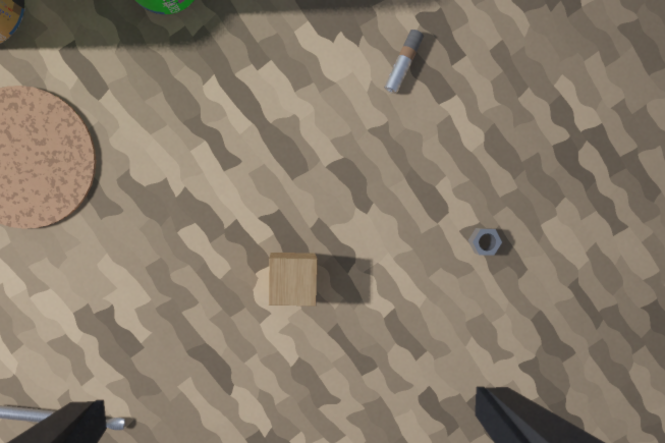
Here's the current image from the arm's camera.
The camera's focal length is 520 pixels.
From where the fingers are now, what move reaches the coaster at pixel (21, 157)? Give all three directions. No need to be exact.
Head 19 centimeters to the left, 7 centimeters up and 24 centimeters forward.
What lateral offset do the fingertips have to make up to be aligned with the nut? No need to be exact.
From here, 15 centimeters to the right.
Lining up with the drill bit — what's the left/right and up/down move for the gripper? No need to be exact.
Go 18 centimeters to the left and 12 centimeters down.
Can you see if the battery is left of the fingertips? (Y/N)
N
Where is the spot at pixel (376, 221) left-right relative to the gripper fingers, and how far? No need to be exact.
Probably 6 centimeters to the right.
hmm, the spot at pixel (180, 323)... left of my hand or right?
That's left.
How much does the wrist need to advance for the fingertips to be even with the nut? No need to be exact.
About 24 centimeters along the axis.
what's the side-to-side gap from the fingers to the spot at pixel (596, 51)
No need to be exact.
That's 23 centimeters to the right.
